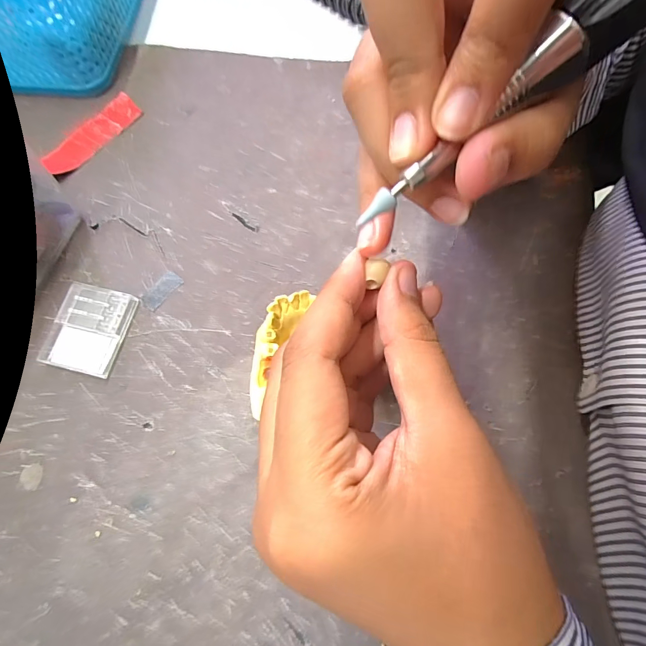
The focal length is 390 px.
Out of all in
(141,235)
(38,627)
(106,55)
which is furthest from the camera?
(106,55)

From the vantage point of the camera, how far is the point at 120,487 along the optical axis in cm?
17.9

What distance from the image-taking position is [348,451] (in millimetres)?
94

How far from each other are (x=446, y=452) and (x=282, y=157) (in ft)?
0.650

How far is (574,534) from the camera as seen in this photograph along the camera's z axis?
0.568 ft

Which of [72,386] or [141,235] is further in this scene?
[141,235]

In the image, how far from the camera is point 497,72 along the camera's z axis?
8.8 centimetres

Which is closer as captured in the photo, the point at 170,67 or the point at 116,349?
the point at 116,349

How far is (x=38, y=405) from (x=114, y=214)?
0.356 feet

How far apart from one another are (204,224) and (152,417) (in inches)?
4.22

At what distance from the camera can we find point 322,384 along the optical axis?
0.324 feet

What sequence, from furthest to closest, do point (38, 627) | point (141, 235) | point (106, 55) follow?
point (106, 55)
point (141, 235)
point (38, 627)

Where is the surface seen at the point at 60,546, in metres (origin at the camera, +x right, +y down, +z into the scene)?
(-0.115, 0.099, 0.171)

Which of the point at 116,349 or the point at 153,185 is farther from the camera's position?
the point at 153,185

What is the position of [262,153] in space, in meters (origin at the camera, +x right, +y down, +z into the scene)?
(-0.036, -0.102, 0.234)

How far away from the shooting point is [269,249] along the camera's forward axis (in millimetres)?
216

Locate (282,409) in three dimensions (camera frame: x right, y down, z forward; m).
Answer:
(-0.010, 0.022, 0.099)

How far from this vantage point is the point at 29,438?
185mm

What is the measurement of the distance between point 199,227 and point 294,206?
55 mm

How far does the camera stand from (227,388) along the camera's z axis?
0.193 m

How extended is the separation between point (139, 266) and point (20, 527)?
0.435 feet

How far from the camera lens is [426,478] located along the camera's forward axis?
9.6cm

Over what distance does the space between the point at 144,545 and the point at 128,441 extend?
0.151 ft
